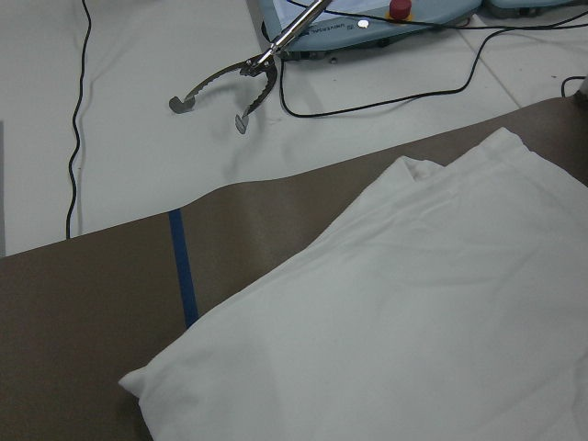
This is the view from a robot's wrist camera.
The z-distance from the camera to the spot at pixel (x=414, y=254) is 316 mm.
In this photo, of the spot at pixel (x=501, y=397) and the spot at pixel (x=141, y=164), the more distant one is the spot at pixel (x=141, y=164).
The 3D distance between the spot at pixel (x=414, y=254) and the spot at pixel (x=141, y=164) comes to 358 mm.
Of the spot at pixel (x=342, y=30) and the spot at pixel (x=239, y=349), the one in front from the camera's view is the spot at pixel (x=239, y=349).
The spot at pixel (x=90, y=135) appears at a camera distance of 558 mm.
